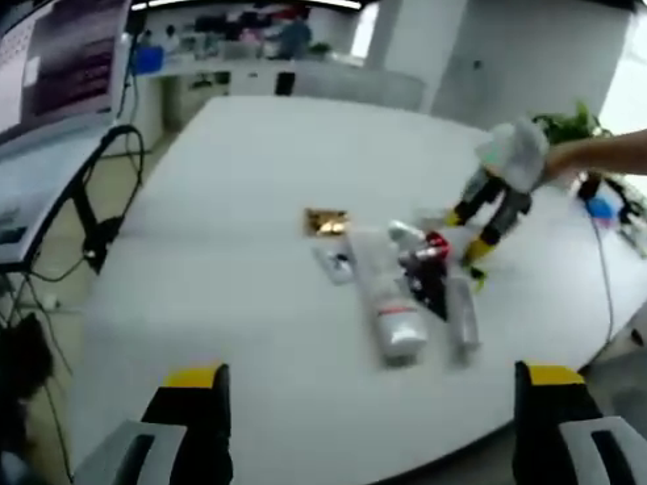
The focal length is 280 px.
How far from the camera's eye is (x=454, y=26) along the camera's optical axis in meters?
1.97

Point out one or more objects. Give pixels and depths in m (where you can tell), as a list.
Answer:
- gold packet [326, 222]: 0.380 m
- round white table [245, 187]: 0.431 m
- computer monitor [61, 55]

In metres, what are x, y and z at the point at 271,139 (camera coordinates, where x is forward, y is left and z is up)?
(0.603, 0.124, 0.232)

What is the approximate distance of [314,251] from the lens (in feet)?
1.10

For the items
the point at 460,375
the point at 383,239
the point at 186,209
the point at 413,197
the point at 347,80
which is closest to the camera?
the point at 460,375

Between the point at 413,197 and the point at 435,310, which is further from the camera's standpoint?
the point at 413,197

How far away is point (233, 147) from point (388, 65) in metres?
2.42

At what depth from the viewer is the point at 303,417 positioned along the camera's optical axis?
0.19m

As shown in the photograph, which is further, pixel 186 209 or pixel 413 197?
pixel 413 197

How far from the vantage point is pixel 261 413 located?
184 mm

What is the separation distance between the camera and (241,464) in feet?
0.49

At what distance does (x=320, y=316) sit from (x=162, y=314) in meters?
0.16

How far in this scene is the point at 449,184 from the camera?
55.4 centimetres

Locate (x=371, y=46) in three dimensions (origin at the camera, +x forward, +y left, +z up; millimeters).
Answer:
(2406, -428, 2086)

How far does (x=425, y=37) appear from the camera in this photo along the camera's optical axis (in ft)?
6.77

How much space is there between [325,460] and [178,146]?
2.042 feet

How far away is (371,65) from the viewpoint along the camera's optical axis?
246.1 centimetres

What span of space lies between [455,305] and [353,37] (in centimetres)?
639.8
